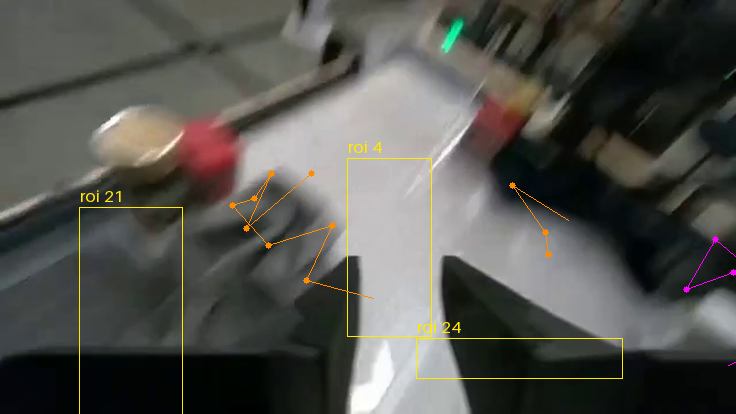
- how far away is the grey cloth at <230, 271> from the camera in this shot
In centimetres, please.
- ~31.6 centimetres
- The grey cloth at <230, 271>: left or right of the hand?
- left
